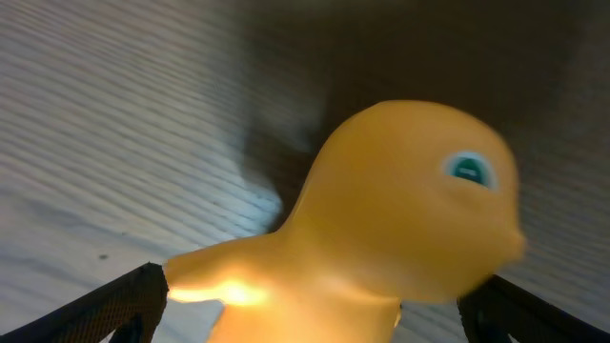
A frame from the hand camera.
<question>how much do i slide the jaws over and up or down so they're lined up on the yellow toy
[cm]</question>
<answer>Right 2.1 centimeters, then up 3.0 centimeters.</answer>
